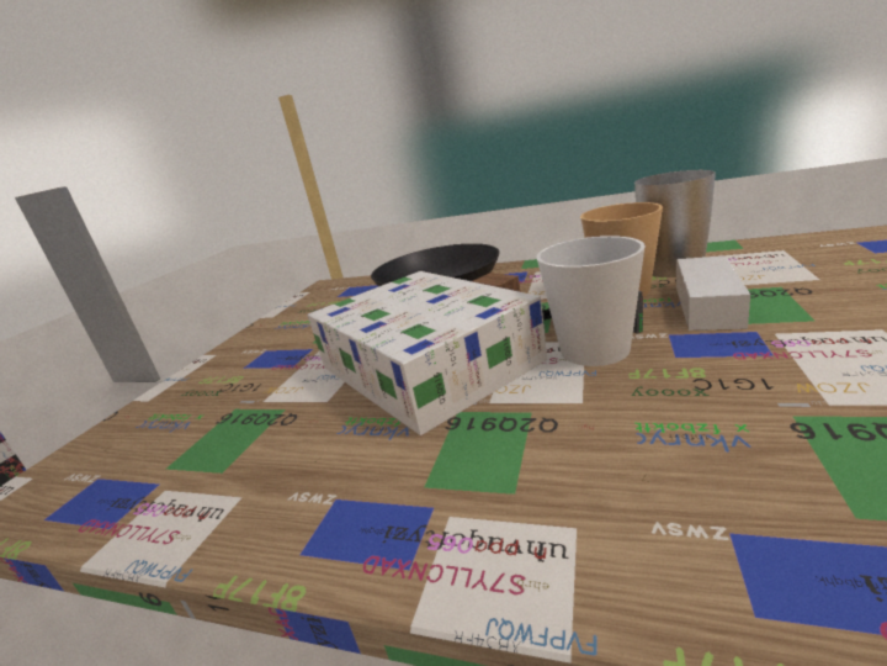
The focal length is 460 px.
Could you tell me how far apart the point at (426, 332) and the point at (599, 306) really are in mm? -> 142 mm
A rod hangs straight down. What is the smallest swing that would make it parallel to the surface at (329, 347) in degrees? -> 0°
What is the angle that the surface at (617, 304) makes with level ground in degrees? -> 82°
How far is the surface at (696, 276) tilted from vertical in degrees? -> 90°
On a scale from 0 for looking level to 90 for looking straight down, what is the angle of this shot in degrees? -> 23°
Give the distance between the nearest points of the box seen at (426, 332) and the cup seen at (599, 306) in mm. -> 6 mm
